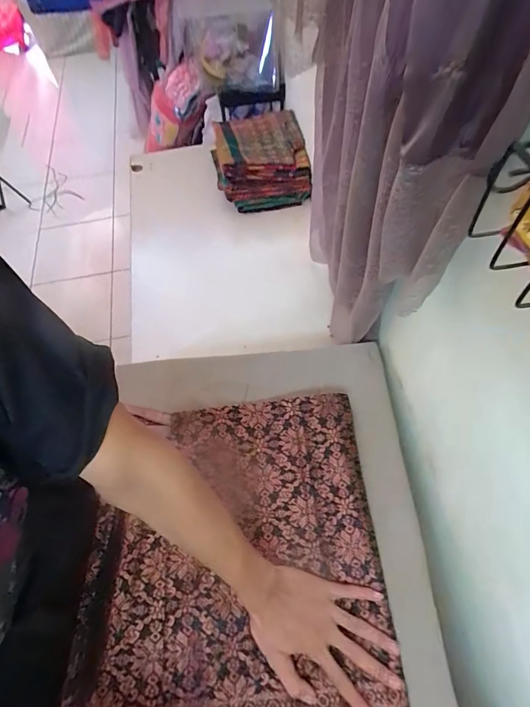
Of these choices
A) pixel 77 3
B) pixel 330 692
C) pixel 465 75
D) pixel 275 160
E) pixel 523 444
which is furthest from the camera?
pixel 77 3

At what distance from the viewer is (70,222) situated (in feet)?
8.243

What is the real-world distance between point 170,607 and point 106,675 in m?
0.098

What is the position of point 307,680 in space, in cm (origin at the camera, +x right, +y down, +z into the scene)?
(5.1, 39.8, 46.8)

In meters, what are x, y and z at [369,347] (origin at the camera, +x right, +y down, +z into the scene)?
(0.193, -0.012, 0.716)

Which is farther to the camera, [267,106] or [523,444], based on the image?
[267,106]

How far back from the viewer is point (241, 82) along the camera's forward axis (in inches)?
52.44

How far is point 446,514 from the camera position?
51.4 centimetres

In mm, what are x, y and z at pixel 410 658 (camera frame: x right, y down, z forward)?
(219, 457, 576)

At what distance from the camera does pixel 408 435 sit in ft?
2.018

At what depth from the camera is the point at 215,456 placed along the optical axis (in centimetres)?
61.5

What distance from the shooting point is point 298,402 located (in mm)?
626

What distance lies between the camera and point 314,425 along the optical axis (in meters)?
0.611

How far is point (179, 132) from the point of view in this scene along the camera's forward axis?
90.53 inches

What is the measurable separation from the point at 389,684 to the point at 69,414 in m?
0.494

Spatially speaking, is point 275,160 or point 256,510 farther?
point 275,160

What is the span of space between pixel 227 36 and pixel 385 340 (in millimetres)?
1260

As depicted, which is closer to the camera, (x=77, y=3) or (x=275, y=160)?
(x=275, y=160)

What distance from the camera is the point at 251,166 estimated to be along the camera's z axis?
105.2 centimetres

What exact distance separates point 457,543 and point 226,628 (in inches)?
12.38

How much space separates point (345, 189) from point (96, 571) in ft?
2.269

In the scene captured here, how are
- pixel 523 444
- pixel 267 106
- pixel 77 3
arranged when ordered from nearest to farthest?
1. pixel 523 444
2. pixel 267 106
3. pixel 77 3

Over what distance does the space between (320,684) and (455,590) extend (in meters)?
0.207
